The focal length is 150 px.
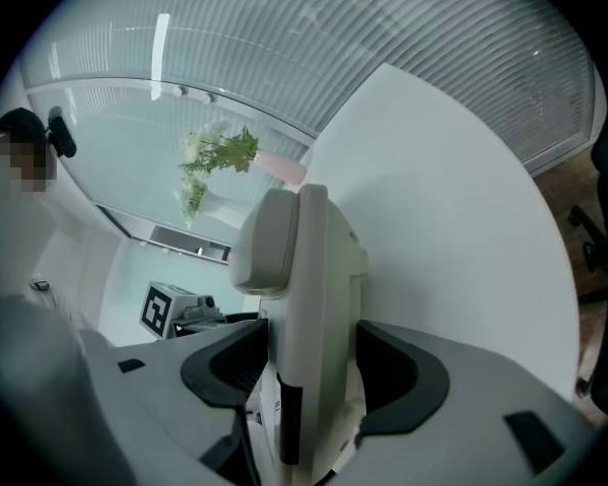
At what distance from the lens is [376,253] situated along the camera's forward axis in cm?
13.0

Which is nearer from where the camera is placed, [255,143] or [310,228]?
[310,228]

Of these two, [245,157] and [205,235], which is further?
[205,235]

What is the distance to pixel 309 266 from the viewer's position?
63 millimetres

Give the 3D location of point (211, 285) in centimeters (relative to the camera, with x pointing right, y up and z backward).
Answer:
(-119.9, -55.1, -179.5)

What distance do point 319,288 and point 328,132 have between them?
1.217 feet

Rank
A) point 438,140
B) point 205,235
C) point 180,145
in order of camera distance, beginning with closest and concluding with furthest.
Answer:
point 438,140
point 180,145
point 205,235

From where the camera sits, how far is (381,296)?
0.112 m

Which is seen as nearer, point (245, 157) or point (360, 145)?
point (360, 145)

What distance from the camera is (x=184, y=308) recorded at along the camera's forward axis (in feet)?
0.517

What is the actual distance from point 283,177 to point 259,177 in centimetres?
27.2

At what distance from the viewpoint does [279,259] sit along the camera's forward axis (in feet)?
0.218

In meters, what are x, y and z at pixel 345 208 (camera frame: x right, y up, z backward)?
(0.053, 0.044, -0.188)

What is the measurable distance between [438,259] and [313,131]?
0.476 meters

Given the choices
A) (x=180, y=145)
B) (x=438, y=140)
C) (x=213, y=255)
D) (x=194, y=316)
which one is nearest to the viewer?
(x=438, y=140)

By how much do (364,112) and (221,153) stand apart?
0.324 meters

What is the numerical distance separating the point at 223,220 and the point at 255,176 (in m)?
0.244

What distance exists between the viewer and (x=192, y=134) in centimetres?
26.1

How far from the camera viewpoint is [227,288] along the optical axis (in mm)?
1874

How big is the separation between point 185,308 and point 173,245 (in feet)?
7.298

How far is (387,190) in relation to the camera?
13.3cm

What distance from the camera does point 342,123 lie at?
0.834 feet

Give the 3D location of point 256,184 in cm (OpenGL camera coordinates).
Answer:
(-20.0, 24.5, -60.5)
